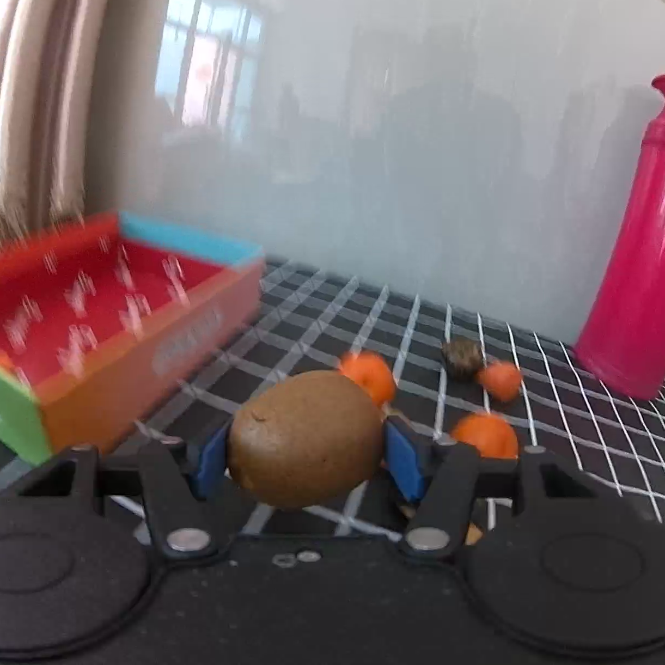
The span of the brown kiwi seen at <306, 442> from edge to edge is 1.9 inches.
Along the camera's viewing axis, the box is 10.4 inches out.
Between the brown kiwi seen at <306, 442> and the dark wrinkled fruit seen at <463, 359>, the one that lies farther from the camera is the dark wrinkled fruit.
